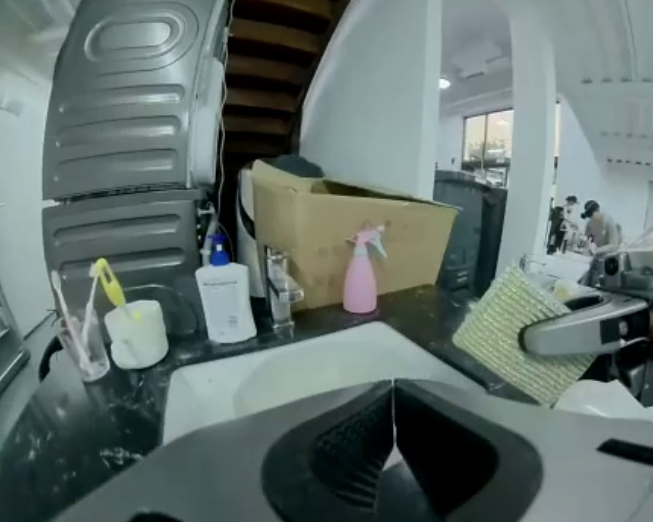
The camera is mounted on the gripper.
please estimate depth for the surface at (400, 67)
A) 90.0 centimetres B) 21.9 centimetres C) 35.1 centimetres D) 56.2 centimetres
A)
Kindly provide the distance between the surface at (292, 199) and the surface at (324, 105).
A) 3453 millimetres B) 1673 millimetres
B)
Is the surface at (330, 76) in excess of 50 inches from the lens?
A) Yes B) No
A)
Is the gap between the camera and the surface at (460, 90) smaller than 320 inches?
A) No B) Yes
B)
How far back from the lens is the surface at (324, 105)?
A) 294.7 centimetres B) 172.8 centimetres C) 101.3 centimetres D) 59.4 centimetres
B)
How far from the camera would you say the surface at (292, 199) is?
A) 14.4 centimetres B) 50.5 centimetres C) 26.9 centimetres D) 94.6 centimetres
B)
